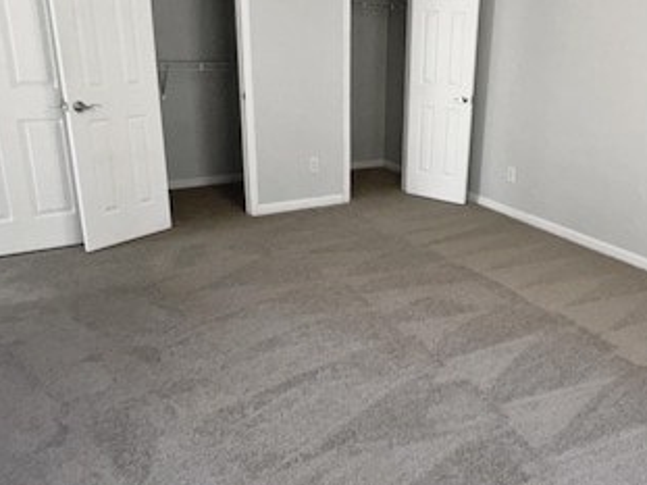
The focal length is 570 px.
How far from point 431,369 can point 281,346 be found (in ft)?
2.33

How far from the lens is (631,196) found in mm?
3477

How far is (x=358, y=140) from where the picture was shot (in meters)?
6.03

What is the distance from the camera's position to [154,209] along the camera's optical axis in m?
4.30

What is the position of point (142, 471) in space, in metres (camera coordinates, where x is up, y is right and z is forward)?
(-0.75, -0.56, 2.09)

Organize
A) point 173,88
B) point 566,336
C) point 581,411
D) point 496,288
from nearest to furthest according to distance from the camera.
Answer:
point 581,411, point 566,336, point 496,288, point 173,88

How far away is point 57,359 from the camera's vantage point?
281cm

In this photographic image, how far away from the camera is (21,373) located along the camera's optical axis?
2.72 meters

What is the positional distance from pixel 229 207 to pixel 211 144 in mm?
863

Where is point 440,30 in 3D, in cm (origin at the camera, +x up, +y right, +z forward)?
(176, 98, 454)

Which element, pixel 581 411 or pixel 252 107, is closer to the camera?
pixel 581 411

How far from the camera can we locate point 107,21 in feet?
12.3

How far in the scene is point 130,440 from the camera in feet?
7.37

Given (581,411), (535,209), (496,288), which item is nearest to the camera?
(581,411)

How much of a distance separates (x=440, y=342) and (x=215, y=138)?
3405 mm

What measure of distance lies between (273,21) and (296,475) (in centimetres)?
328

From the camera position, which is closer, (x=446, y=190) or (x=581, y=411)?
(x=581, y=411)

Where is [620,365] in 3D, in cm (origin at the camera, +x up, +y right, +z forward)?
(-57, 138, 244)

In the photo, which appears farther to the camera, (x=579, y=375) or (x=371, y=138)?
(x=371, y=138)

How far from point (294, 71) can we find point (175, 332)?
231 cm

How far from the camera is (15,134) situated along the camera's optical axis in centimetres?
379

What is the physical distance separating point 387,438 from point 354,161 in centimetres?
428

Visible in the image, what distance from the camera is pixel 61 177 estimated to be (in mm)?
3970
